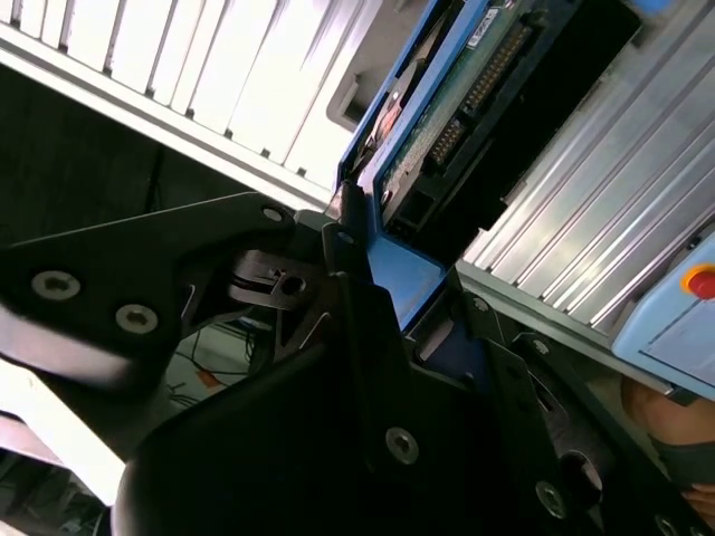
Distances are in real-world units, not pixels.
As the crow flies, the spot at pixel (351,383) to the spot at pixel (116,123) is 1360 millimetres.
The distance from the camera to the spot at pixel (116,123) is 1198 millimetres.
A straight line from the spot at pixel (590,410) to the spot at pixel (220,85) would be 408 millimetres long.
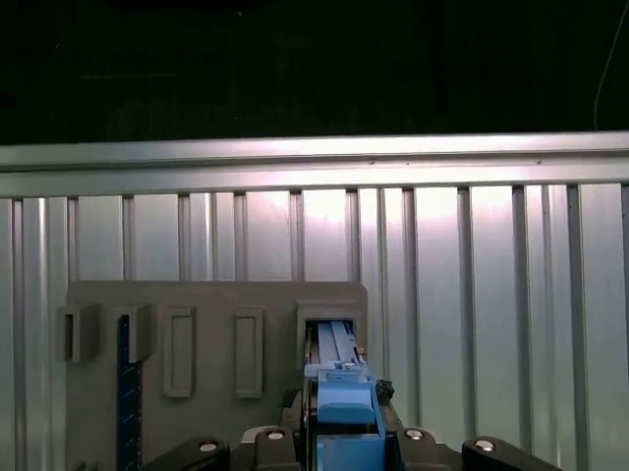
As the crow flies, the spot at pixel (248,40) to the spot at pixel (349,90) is 309 millimetres.
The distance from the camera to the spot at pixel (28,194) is 272 millimetres.
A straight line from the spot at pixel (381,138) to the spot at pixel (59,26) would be 1184 millimetres long.
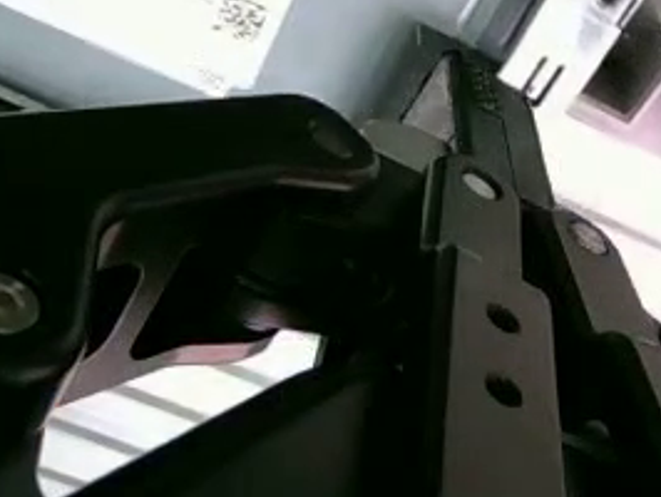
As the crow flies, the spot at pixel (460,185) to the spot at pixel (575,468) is 42 millimetres.
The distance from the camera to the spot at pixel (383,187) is 126 millimetres.
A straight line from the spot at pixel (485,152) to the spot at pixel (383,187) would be 21 millimetres long.
